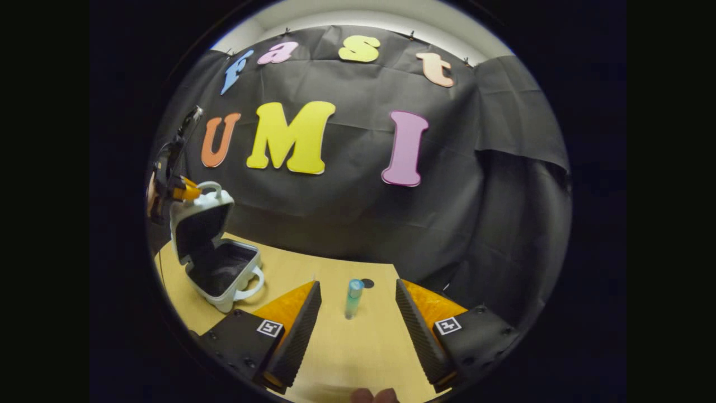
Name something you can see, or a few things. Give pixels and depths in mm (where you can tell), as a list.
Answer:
- bottle (353, 298): 358 mm
- tabletop (358, 347)
- suitcase (221, 268): 414 mm

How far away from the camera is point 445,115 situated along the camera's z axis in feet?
2.040

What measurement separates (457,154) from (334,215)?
61.4cm

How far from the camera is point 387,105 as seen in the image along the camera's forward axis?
59.9 centimetres

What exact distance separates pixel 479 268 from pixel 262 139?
3.944 ft

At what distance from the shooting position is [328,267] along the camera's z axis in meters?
0.630

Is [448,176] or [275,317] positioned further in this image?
[448,176]

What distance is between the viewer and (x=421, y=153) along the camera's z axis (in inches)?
24.97

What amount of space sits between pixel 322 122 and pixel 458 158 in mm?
607

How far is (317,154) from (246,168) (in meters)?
0.318

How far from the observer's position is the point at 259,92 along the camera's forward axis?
0.548 metres

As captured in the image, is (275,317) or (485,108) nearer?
(275,317)

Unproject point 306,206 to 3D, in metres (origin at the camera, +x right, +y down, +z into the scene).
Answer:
(-0.200, 0.005, 0.653)

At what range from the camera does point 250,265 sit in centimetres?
44.1

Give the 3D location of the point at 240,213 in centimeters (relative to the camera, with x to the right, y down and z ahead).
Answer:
(-52.6, 4.2, 66.1)

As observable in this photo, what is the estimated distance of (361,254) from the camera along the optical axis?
713 millimetres

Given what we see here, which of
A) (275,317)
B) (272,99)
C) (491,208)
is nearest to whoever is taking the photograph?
(275,317)

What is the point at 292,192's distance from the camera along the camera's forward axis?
646 mm
